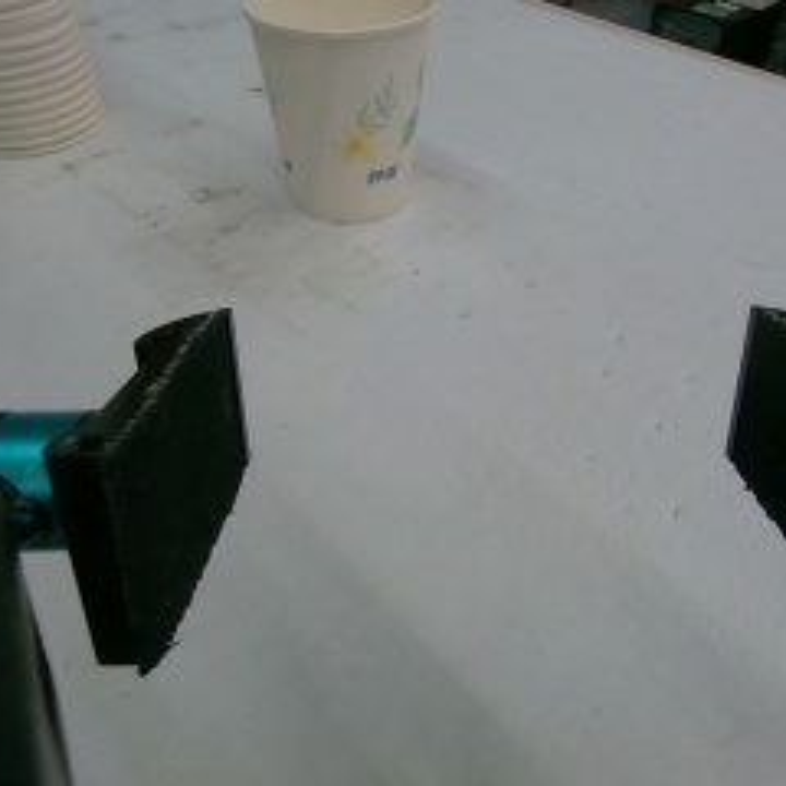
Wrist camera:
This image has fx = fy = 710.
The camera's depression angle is 45 deg.
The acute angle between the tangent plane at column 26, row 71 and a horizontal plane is 86 deg.
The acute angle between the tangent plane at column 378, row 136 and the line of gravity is 4 deg.
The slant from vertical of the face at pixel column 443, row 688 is 90 deg.
